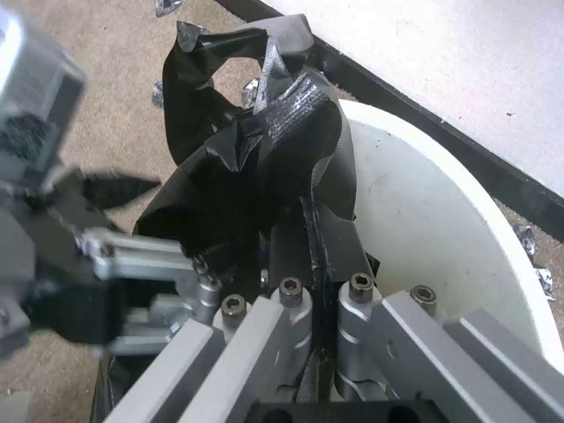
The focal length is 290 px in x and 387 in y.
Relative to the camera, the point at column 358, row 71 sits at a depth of 52.2 centimeters.
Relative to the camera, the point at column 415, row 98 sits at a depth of 48.2 centimeters.
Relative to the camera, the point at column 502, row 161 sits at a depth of 44.0 centimeters.
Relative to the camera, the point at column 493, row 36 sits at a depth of 35.1 centimeters.
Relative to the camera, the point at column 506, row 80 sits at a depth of 37.1 centimeters.
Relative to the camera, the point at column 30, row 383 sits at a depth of 41.3 centimeters.
